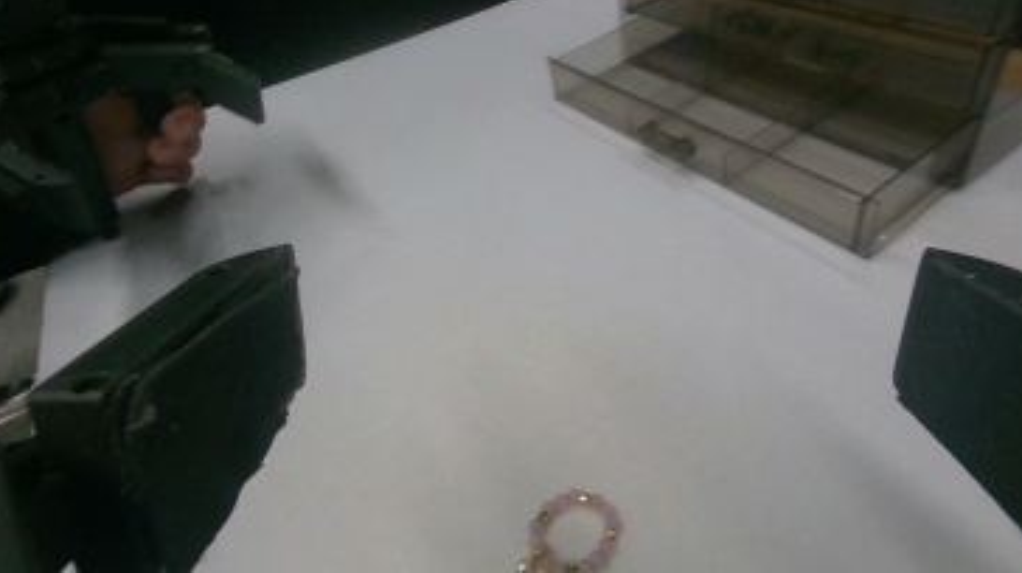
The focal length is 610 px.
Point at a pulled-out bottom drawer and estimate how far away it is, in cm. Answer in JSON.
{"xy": [835, 150], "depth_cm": 31.6}
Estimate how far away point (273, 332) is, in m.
0.080
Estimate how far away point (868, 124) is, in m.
0.302
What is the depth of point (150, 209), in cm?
38.2
